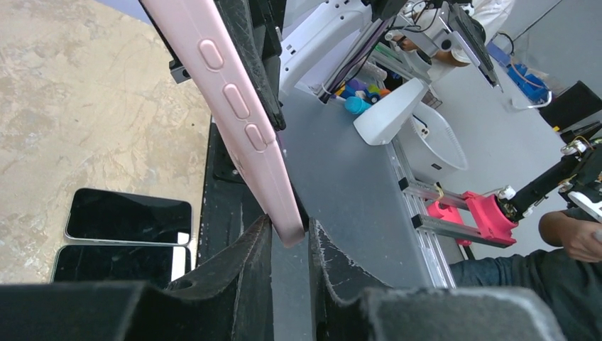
[request] If we only count the gripper's forward direction, how far is the phone at (111, 216) from the fingertips, in centimeters? Digits only.
[reply] 13.7
[request] The pink case at (187, 19) is how far from the camera, in centimeters? Digits only.
[reply] 6.4
[request] Compared with the jaws, is the pink case at (187, 19) on the left or the right?
[reply] left
